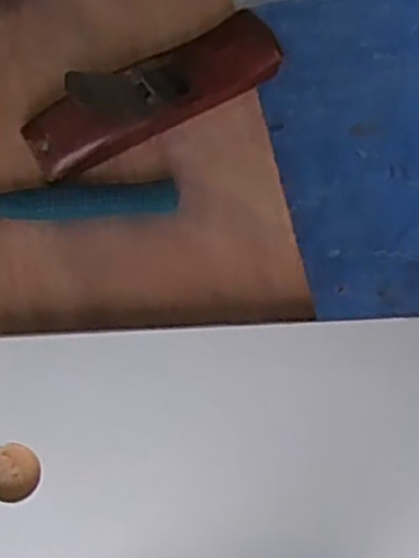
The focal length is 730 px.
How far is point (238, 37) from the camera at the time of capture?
543mm

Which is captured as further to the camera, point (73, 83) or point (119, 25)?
point (119, 25)

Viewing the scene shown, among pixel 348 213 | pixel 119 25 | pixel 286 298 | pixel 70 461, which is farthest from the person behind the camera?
pixel 348 213

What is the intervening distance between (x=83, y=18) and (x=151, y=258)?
0.210m

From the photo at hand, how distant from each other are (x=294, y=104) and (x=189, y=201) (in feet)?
2.550

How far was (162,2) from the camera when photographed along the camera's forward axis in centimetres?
58.3

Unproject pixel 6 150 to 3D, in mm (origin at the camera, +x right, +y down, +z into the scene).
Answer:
(-149, -95, 529)

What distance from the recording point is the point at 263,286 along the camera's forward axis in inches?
20.44

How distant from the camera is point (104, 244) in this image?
0.513m

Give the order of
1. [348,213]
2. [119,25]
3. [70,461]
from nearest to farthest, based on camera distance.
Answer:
[70,461] → [119,25] → [348,213]

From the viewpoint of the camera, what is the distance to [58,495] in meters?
0.461

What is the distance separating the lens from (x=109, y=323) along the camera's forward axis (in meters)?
0.502

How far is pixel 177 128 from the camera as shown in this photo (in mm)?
544

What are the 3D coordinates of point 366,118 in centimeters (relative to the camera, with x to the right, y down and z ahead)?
(26.7, -27.4, 126.7)

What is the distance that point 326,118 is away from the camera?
4.128ft

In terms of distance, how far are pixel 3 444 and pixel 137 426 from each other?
0.286 feet

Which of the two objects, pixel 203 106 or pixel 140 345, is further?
pixel 203 106

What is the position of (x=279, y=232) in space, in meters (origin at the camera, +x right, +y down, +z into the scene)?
(0.050, -0.034, 0.532)

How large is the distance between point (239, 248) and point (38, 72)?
20.6 centimetres

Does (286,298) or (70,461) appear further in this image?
(286,298)

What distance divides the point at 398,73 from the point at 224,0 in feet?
2.674

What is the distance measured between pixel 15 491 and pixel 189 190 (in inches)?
9.48

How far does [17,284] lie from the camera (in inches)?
19.70
